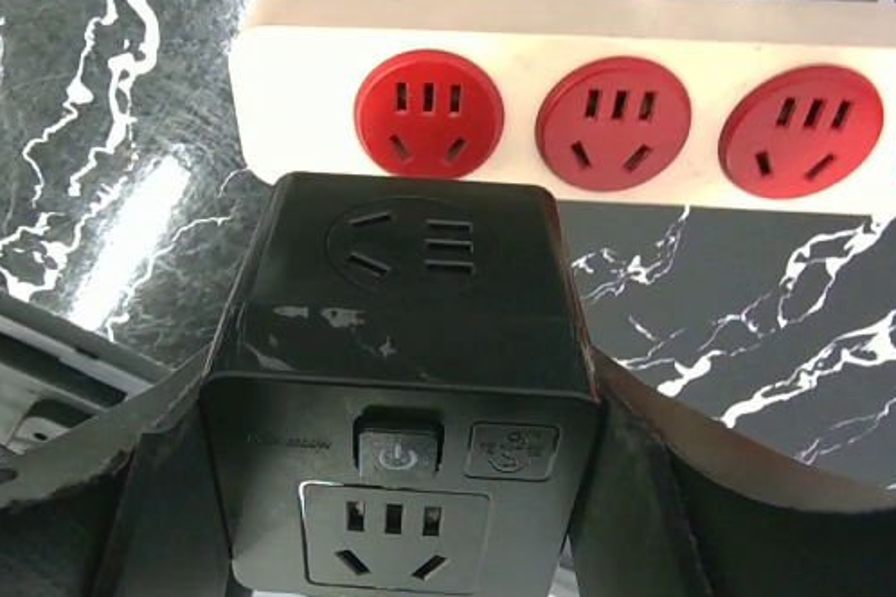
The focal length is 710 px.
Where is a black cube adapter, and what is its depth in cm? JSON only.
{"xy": [398, 403], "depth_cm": 10.0}
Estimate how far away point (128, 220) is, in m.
0.239
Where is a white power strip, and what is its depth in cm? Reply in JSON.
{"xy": [306, 51], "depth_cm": 16.4}
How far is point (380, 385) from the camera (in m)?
0.099
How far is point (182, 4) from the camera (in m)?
0.189
